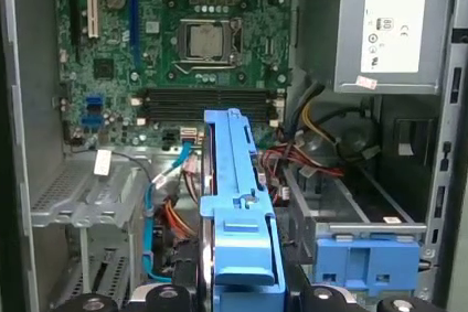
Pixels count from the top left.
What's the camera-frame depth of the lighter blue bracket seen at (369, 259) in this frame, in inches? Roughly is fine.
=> 13 in
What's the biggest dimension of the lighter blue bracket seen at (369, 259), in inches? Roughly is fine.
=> 3 in
